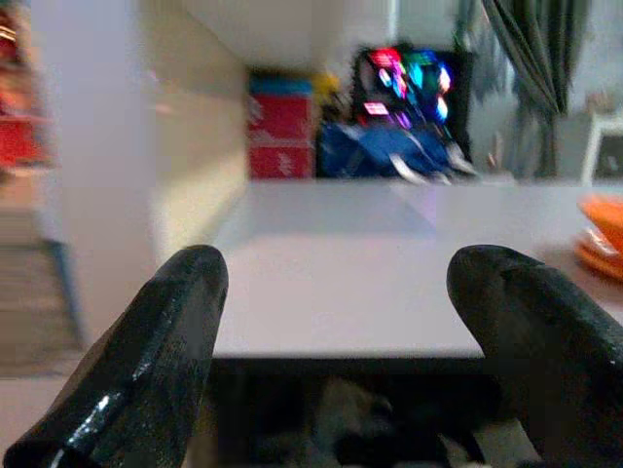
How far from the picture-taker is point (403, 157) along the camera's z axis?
3.437ft

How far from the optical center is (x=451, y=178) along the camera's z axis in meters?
1.109

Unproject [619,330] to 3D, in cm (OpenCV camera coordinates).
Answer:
(4.9, 1.6, 6.2)

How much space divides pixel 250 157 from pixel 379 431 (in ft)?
2.290

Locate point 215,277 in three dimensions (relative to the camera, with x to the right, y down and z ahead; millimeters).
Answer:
(-23, 11, 95)

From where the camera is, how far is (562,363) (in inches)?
2.55

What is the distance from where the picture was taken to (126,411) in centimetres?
5.5

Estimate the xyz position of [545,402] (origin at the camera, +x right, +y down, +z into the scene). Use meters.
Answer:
(0.042, 0.031, 0.070)

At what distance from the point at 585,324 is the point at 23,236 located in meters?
0.440

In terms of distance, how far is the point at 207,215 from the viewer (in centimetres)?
54.5

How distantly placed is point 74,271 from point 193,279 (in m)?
0.366

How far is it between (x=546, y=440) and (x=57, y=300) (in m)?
0.436

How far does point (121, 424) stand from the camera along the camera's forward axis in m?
0.054

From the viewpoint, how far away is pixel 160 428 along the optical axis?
0.063m

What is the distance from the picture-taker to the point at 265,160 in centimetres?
95.6

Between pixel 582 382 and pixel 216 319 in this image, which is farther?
pixel 216 319

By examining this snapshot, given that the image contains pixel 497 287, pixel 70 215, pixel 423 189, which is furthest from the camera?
pixel 423 189

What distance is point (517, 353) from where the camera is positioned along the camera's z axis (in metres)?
0.077

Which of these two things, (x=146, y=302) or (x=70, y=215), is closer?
(x=146, y=302)

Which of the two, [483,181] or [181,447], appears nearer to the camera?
[181,447]

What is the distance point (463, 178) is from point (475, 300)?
107.9 cm

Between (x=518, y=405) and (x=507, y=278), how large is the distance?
0.083ft

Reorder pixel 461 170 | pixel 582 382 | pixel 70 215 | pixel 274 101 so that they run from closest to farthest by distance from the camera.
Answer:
pixel 582 382, pixel 70 215, pixel 274 101, pixel 461 170
